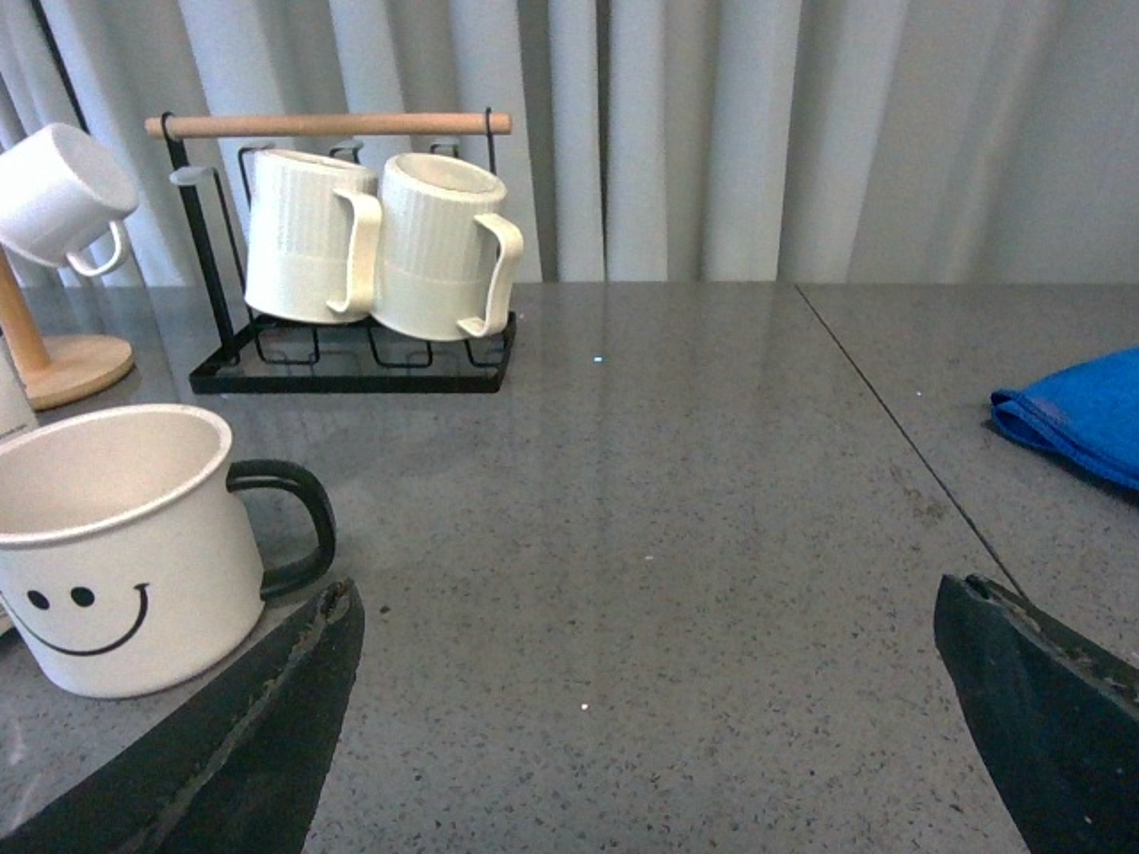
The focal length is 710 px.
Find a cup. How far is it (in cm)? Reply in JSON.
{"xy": [107, 552], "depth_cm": 23.6}
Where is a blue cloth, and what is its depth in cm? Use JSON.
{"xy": [1088, 418], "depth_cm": 42.4}
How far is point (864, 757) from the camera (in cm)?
25.3
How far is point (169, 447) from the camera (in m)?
0.31
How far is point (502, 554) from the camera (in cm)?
35.2
